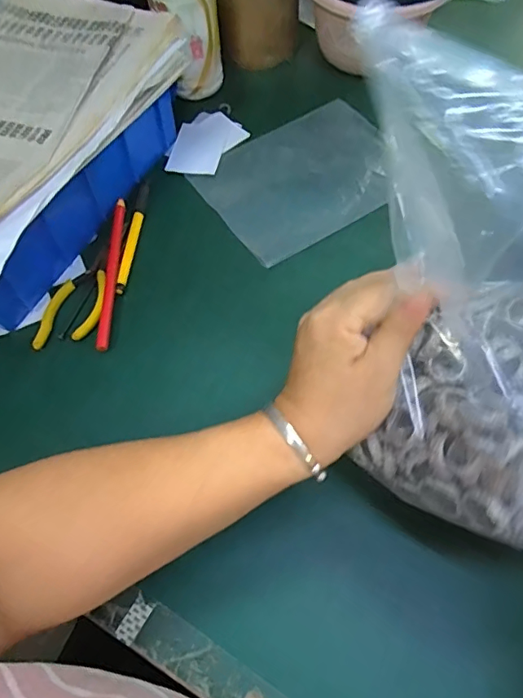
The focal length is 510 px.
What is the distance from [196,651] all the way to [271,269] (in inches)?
11.77

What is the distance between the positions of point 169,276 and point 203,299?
0.039 metres

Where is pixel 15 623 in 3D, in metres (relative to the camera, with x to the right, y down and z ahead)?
(-0.121, 0.135, 0.249)

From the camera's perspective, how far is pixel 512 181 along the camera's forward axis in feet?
0.642

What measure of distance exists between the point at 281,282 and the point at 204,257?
0.248ft

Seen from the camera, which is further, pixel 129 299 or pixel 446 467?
pixel 129 299

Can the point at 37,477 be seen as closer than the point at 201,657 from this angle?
Yes

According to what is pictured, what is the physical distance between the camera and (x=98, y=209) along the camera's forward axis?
0.455m

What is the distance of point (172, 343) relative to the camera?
420 mm

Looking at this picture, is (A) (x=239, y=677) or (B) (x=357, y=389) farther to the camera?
(A) (x=239, y=677)

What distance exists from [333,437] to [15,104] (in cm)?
37.4

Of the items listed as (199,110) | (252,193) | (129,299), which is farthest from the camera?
(199,110)

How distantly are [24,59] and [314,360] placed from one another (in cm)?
39.1

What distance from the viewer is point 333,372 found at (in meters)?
0.263

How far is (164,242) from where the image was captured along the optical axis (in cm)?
47.4

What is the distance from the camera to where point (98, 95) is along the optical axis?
41.5 centimetres

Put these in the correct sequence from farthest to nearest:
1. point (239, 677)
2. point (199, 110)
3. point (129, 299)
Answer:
point (199, 110)
point (129, 299)
point (239, 677)

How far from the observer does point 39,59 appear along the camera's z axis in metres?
0.441

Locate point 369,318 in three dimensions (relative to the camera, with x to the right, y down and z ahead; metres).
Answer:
(0.057, -0.016, 0.268)

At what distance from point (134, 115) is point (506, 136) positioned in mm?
324

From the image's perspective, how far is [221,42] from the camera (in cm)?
55.4

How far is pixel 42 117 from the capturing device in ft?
1.303

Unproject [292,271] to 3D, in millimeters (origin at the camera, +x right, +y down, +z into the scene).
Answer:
(28, -70, 454)
